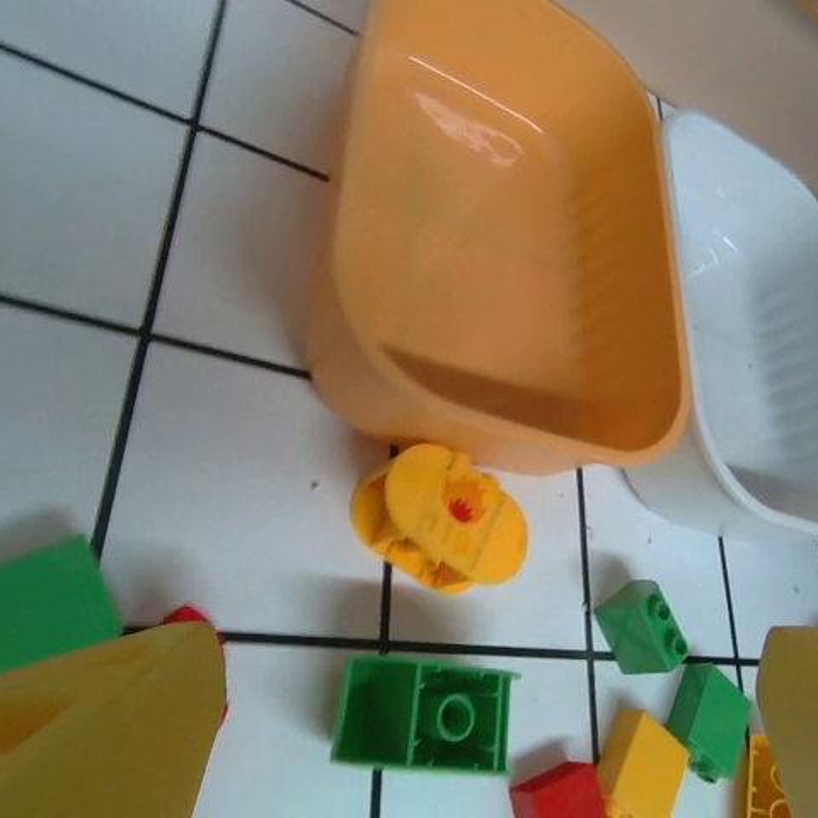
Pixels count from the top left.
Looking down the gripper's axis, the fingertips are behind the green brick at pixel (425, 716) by 7.7 centimeters.
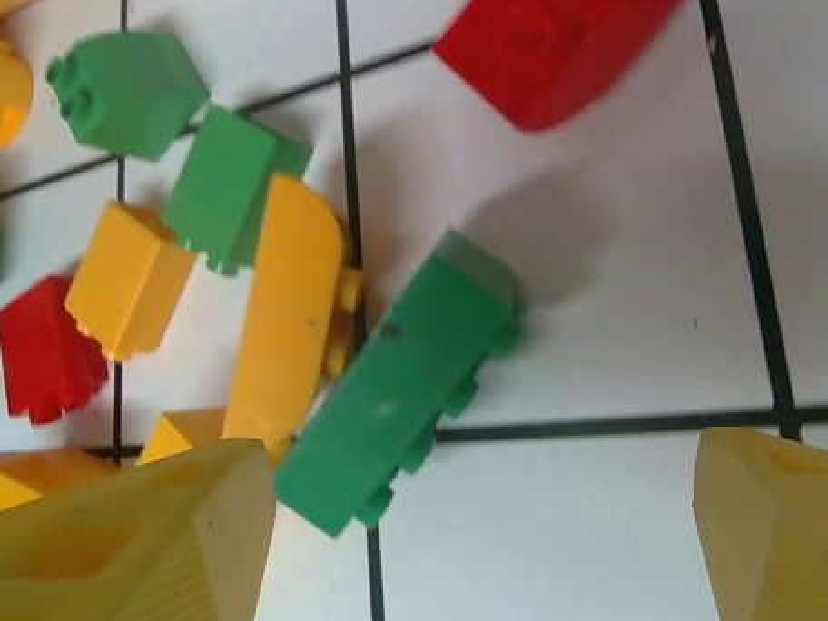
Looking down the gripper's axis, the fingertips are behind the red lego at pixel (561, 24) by 8.1 centimeters.
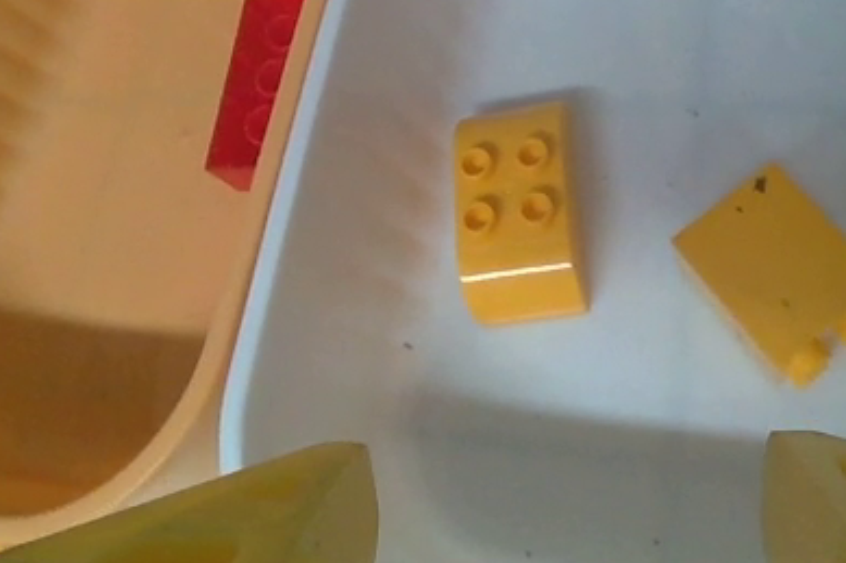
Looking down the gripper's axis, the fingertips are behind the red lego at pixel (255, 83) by 17.5 centimeters.
